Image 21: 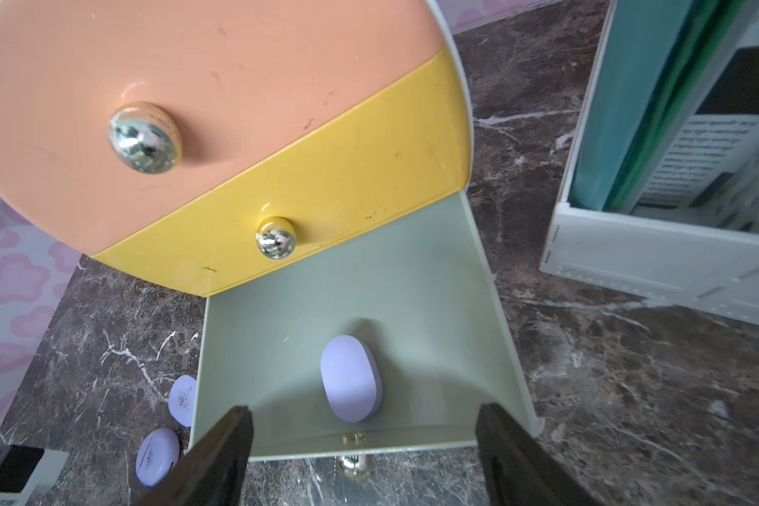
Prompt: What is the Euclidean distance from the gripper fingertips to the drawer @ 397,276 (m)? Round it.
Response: 0.16

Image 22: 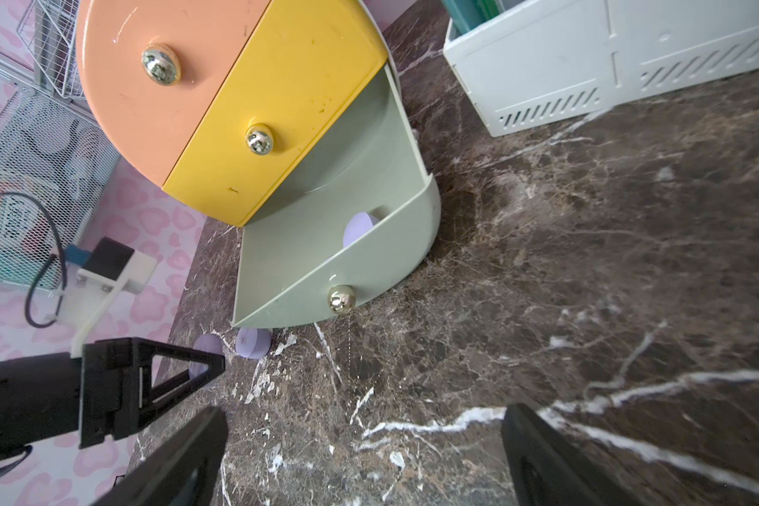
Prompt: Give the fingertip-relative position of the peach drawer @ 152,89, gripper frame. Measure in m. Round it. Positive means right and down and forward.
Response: (-0.15, -0.10, 0.17)

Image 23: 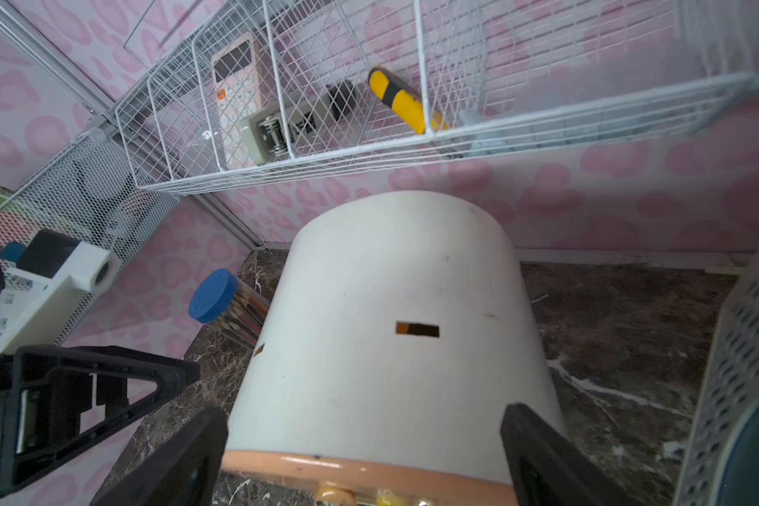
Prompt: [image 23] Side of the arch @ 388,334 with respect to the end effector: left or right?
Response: right

